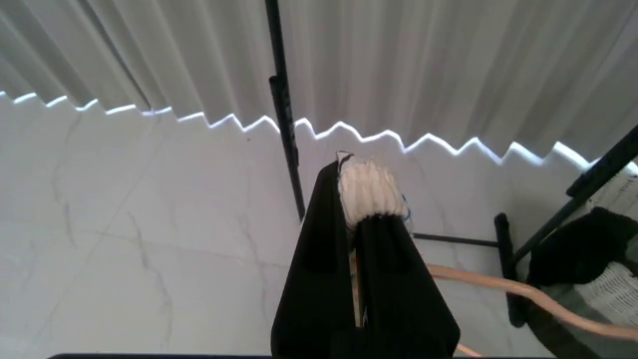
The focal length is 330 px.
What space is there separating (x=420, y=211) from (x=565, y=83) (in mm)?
692

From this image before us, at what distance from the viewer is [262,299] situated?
3.670 ft

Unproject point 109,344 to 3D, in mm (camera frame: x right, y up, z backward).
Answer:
(-683, -534, -1047)

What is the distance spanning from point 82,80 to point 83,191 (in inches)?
22.90

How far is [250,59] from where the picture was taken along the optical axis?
131.7 cm

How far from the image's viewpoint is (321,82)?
1.35 m

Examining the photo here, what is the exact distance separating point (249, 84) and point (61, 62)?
3.034ft

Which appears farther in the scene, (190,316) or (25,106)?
(25,106)

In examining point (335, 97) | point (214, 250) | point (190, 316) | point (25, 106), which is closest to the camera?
point (190, 316)

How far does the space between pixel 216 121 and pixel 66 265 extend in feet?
2.83

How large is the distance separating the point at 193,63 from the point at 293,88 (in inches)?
17.12

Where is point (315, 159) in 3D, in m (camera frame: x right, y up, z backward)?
(-0.005, 0.105, -1.461)

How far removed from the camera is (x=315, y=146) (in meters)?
1.50

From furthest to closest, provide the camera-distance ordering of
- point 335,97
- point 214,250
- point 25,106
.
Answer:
point 25,106
point 335,97
point 214,250

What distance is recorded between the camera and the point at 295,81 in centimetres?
136.2

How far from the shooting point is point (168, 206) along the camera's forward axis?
1346mm

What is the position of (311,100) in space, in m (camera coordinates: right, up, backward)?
(-0.023, 0.366, -1.433)

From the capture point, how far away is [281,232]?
1261 mm

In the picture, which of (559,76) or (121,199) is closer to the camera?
(559,76)

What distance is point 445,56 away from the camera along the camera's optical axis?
1.17 m

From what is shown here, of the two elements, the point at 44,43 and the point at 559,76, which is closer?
the point at 559,76

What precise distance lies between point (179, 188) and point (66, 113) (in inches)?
34.04

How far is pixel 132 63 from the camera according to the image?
1.43 meters
